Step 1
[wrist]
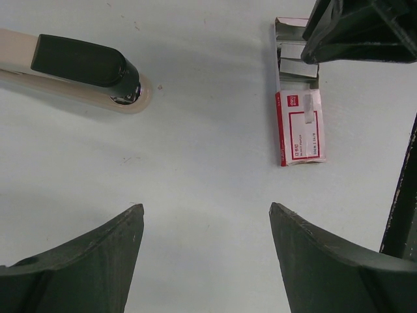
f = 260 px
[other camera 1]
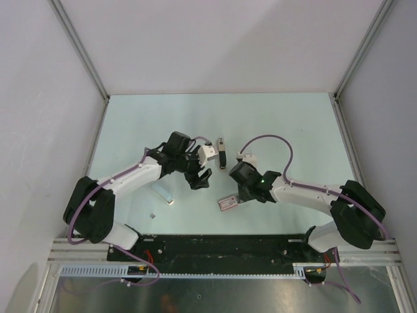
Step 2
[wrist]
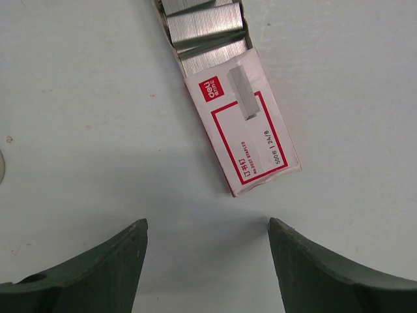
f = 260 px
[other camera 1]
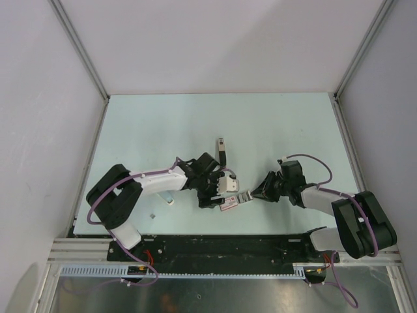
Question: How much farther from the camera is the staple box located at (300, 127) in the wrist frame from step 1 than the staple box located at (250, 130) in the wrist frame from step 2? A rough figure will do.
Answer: 9 cm

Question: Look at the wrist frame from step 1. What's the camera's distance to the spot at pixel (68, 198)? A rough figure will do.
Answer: 22 cm

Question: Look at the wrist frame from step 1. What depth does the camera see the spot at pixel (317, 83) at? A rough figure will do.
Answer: 23 cm

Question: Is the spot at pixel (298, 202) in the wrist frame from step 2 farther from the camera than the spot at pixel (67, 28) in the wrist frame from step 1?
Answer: No

